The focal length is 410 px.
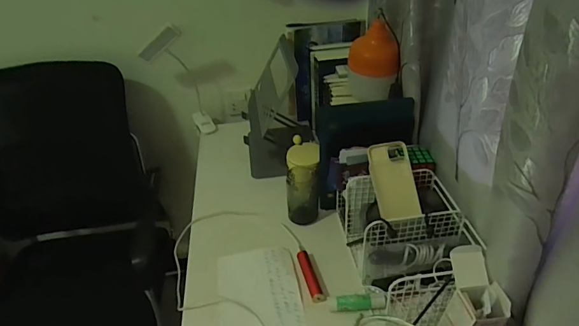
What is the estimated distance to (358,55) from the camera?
0.876 m

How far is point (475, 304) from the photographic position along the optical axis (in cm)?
53.4

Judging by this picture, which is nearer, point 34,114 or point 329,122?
point 329,122

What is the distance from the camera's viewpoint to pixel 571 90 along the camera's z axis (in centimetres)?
34.0

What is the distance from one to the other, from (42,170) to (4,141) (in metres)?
0.197

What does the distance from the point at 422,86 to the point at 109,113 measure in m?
1.293

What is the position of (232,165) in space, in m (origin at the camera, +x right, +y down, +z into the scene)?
(-0.156, 0.008, 1.114)

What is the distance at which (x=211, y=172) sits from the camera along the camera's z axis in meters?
1.092

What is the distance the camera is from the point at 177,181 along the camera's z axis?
1.442 m

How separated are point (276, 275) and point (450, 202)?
0.355 metres

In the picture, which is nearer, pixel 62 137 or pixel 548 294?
pixel 548 294

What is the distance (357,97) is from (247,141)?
32.0 cm

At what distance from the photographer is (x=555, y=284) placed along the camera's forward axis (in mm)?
444

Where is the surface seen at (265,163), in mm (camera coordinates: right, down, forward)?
(-66, 1, 1100)

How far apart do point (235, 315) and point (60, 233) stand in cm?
114.6

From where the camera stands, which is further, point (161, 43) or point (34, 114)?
point (34, 114)

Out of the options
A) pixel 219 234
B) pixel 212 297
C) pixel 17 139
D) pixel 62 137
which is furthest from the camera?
pixel 62 137

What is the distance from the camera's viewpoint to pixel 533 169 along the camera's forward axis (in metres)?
0.407

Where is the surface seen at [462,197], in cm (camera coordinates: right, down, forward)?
(28.3, 5.7, 66.6)

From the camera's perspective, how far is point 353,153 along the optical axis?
0.830 metres

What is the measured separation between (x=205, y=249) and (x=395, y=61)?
0.557m

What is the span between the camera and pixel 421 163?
788 mm

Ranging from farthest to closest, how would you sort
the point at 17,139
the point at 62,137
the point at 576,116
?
the point at 62,137
the point at 17,139
the point at 576,116
